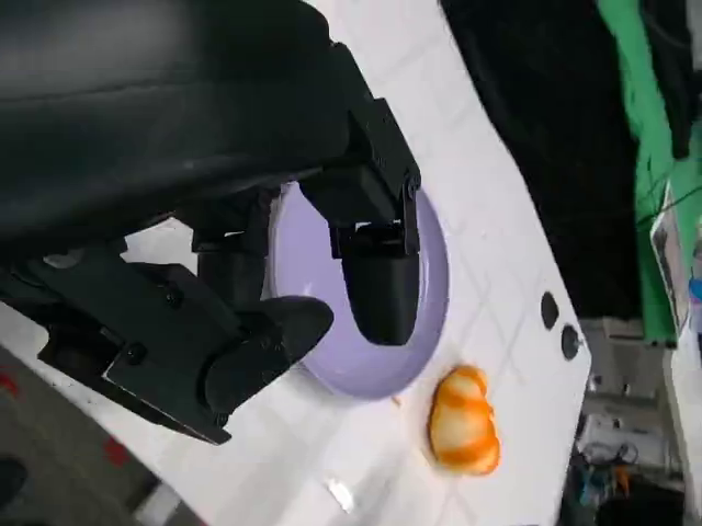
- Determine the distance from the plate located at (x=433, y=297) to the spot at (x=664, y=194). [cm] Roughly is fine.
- approx 68 centimeters
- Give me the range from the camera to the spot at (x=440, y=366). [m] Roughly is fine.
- Looks like 0.43 meters.
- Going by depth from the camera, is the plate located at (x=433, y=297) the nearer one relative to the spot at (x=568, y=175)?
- yes
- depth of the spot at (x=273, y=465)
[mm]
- The depth is 285 millimeters.
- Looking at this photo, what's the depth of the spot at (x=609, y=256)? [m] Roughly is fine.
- I'd say 0.84 meters.
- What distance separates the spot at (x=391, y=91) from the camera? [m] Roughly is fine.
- I'd say 0.41 meters.
